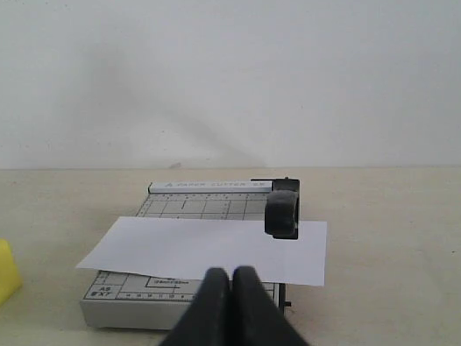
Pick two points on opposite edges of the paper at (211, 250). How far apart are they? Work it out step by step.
True size ≈ 24.2 cm
Endpoints: (94, 248), (325, 253)
Size in the image = √((325 − 94)² + (253 − 248)²) = 231 px
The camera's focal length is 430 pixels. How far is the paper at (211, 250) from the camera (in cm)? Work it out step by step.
Distance = focal length × true size ÷ size in the image = 430 × 24.2 ÷ 231 = 45.0 cm
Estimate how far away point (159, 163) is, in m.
0.742
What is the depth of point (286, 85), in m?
0.645
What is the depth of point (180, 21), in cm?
62.4
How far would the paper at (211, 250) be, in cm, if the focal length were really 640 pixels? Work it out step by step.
Distance = focal length × true size ÷ size in the image = 640 × 24.2 ÷ 231 = 67.0 cm
